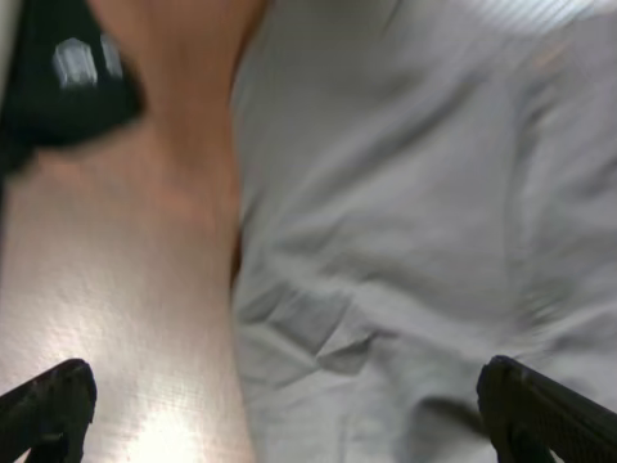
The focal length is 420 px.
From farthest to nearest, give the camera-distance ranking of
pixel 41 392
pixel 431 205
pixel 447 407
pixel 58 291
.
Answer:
pixel 447 407 > pixel 431 205 > pixel 58 291 > pixel 41 392

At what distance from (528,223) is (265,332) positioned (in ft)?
0.701

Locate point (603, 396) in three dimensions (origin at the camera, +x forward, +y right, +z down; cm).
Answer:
(37.3, 25.7, 14.4)

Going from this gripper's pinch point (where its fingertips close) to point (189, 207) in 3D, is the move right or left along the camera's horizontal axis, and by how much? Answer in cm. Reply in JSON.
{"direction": "left", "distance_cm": 6.5}

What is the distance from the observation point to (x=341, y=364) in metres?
0.288

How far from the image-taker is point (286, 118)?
0.831 feet

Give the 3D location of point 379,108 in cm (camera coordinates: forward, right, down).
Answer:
(27.2, 4.6, -7.9)

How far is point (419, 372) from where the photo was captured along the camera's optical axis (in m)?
0.309

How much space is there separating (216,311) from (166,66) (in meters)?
0.146

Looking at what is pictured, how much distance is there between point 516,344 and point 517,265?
6.4cm

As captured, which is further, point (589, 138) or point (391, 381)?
point (589, 138)

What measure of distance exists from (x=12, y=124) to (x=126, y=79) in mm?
59

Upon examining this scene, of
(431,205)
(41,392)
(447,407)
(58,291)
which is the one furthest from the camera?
(447,407)

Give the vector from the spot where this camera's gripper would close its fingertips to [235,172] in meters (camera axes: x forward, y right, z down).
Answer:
(0.153, -0.038, -0.069)

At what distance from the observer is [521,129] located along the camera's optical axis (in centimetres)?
30.8

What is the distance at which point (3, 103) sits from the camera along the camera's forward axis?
187 mm

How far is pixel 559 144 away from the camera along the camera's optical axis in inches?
12.64

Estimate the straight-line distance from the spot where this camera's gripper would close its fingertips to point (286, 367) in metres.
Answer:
0.189

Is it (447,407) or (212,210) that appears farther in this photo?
(447,407)

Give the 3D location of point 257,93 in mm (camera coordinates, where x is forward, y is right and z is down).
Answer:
(246, -30, -82)

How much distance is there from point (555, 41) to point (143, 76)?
0.938 feet

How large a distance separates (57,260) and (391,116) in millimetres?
219

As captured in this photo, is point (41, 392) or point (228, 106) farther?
point (228, 106)

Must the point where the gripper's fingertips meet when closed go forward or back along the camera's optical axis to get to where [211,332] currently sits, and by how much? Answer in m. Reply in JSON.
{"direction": "forward", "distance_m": 0.161}

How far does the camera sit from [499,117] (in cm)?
30.1

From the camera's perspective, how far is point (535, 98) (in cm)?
30.8

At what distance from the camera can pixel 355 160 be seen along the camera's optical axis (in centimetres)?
27.1
